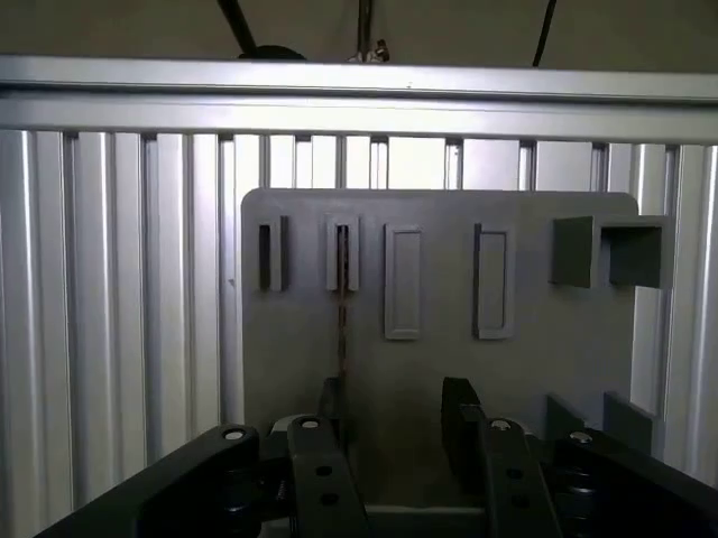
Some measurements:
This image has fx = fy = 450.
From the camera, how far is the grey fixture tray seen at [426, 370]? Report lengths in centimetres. The grey fixture tray seen at [426, 370] sits about 23.2 cm away.
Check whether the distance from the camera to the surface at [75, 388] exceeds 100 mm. Yes.
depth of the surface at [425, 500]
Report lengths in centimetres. 23.6 cm from the camera.
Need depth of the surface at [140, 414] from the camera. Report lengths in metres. Somewhere near 0.237 m.
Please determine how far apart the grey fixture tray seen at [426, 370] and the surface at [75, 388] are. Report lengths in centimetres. Roughly 18.8 cm in a straight line.
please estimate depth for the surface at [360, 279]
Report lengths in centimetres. 22.7 cm.
